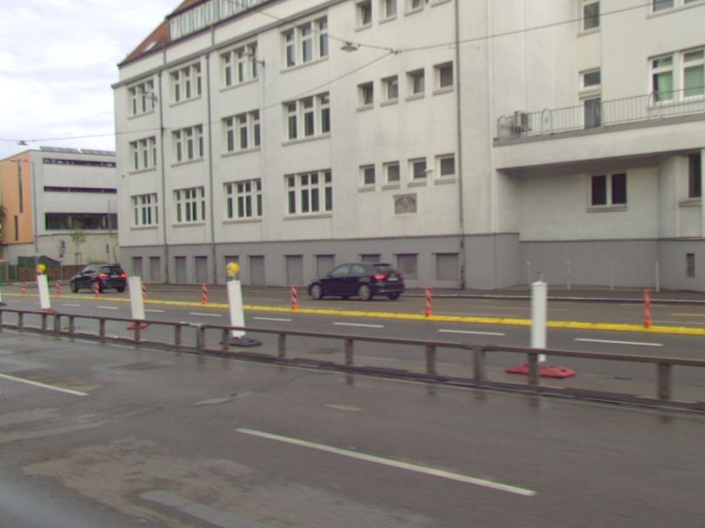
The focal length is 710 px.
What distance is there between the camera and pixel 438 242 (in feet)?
100

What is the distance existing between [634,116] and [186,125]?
2658 cm

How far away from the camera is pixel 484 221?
28755mm

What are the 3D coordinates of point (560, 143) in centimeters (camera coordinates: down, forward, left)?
(-437, 2667, -775)

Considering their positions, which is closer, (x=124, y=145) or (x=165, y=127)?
(x=165, y=127)

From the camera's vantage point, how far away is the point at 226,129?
138 ft

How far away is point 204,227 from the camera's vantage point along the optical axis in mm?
43809

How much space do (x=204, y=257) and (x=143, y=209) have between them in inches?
346

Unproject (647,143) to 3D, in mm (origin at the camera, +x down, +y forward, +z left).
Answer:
(-4058, 24604, -10150)

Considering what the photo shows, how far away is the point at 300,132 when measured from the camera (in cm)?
3711

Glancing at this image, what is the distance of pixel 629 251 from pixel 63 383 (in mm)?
21994

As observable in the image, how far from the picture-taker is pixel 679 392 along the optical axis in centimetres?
872

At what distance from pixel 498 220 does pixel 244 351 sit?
17.1 meters

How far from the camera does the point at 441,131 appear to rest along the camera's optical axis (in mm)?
30216

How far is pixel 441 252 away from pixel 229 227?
16.0 m

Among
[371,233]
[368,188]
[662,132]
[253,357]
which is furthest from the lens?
[368,188]

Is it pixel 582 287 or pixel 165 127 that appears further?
pixel 165 127

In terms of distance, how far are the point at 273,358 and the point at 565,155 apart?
56.7 ft

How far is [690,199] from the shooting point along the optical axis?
24546mm

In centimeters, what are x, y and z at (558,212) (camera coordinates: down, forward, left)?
(-197, 2850, -822)

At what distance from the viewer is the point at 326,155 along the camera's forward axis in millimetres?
35512

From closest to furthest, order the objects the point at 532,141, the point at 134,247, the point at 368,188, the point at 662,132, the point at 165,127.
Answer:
the point at 662,132, the point at 532,141, the point at 368,188, the point at 165,127, the point at 134,247

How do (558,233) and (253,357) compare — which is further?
(558,233)
